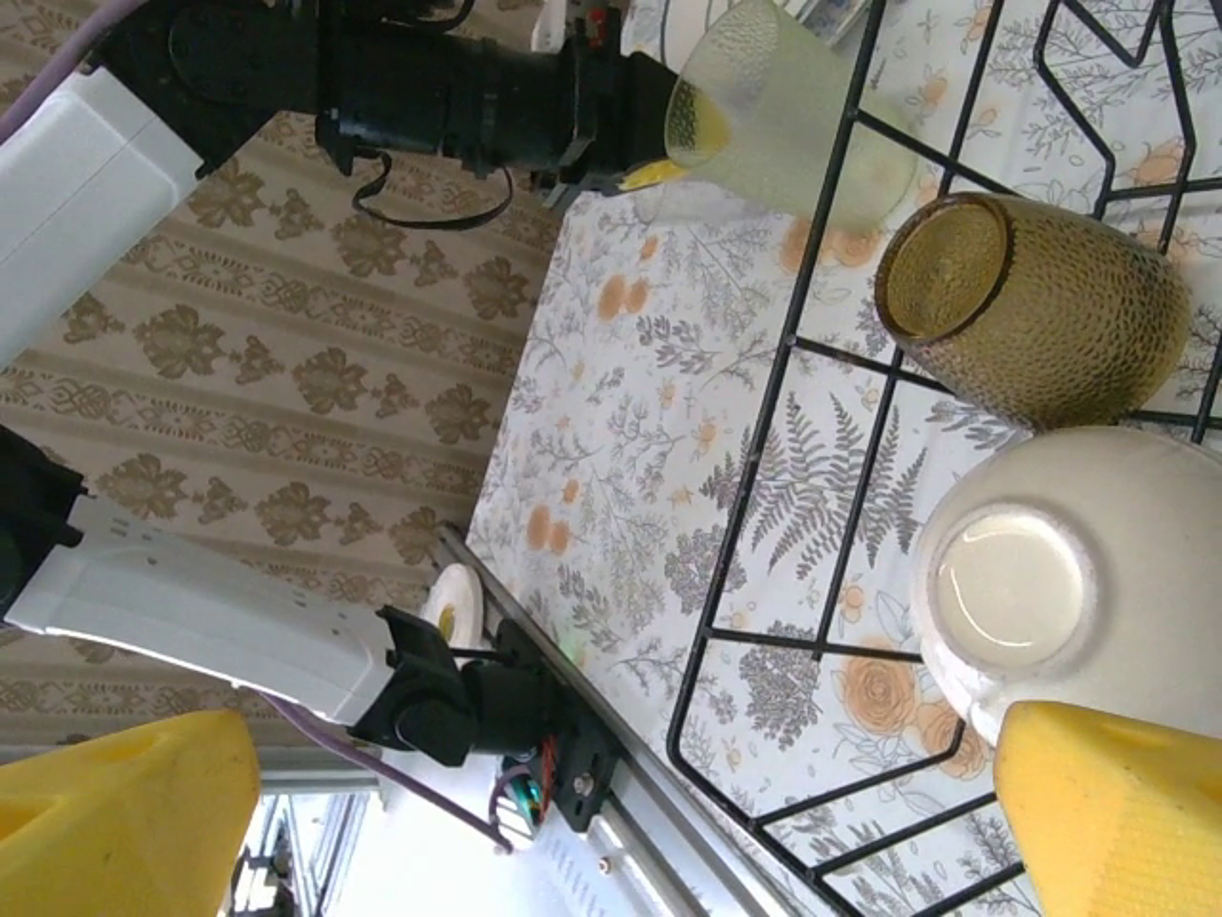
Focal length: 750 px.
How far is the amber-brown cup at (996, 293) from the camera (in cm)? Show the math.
True size ≈ 9.7 cm
Edges: (889, 242), (1167, 374)
Apparent size = √((1167 − 889)² + (374 − 242)²) = 308 px
Depth = focal length × true size ÷ apparent size = 750 × 9.7 ÷ 308 = 23.6 cm
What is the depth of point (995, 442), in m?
0.314
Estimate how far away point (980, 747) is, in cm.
29.3
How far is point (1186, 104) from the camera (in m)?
0.271
